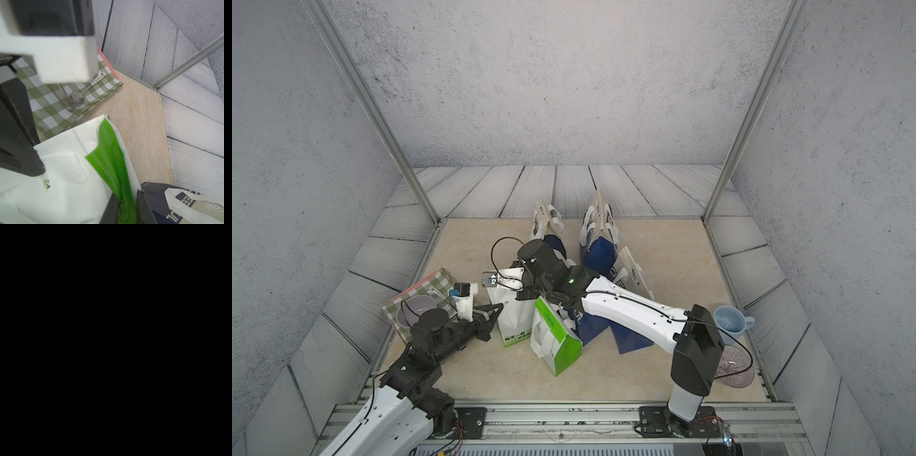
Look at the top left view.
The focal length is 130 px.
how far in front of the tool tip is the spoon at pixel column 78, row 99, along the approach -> 0.27 meters
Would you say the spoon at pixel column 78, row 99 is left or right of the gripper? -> Left
